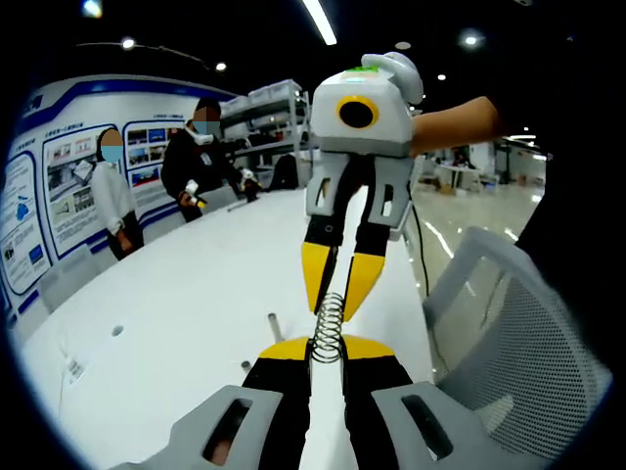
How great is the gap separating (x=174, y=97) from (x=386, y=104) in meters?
2.976

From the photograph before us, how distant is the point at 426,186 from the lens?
462.1cm

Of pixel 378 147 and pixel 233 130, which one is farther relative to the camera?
pixel 233 130

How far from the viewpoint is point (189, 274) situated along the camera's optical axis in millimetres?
498

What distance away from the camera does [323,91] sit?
0.109 metres

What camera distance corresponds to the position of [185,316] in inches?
13.25

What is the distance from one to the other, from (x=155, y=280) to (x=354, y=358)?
0.650 meters

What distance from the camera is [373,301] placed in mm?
355

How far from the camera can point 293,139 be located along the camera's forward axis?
189.7 centimetres

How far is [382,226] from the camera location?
13.6 cm

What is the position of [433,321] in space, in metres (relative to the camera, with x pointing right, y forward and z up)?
(0.197, 0.298, -0.140)

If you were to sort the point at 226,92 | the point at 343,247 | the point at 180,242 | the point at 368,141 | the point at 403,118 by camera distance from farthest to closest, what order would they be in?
the point at 226,92 > the point at 180,242 > the point at 343,247 > the point at 368,141 > the point at 403,118

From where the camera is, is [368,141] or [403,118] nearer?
[403,118]

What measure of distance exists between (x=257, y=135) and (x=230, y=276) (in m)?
2.161

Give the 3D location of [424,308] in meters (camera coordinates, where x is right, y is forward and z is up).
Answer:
(0.193, 0.329, -0.126)

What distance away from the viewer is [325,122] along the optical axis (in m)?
0.131

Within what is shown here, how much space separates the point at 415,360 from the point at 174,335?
1.320 ft
